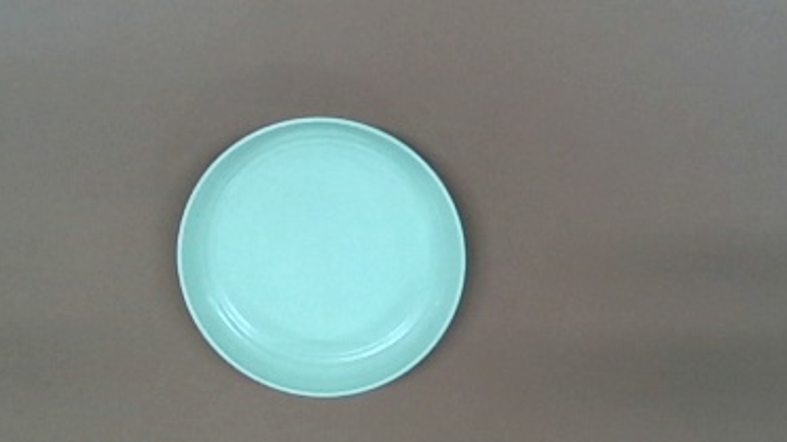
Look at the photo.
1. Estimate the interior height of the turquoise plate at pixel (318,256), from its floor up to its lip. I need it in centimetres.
1.6 cm
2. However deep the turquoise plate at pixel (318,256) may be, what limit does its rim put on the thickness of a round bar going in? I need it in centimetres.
18.8 cm
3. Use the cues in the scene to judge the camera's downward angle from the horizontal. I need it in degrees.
78 degrees
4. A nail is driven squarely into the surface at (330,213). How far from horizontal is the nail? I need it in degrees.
88 degrees
